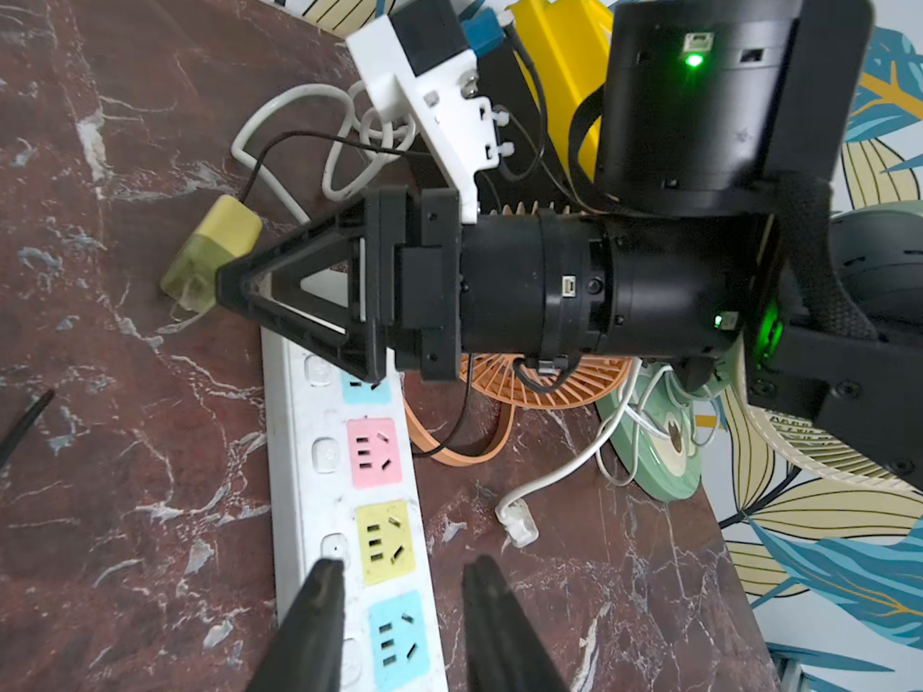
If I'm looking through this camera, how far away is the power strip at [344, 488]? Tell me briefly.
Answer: Estimated at 24.4 centimetres.
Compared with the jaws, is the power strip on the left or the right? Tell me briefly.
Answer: Left, judging by the image.
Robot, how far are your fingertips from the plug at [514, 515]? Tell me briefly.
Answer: Something like 25.7 centimetres.
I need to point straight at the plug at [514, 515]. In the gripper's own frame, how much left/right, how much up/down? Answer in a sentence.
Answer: It's 7.7 centimetres to the right and 17.9 centimetres down in the gripper's frame.
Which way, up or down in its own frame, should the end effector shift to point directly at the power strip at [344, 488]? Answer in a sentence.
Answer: The gripper should go down.
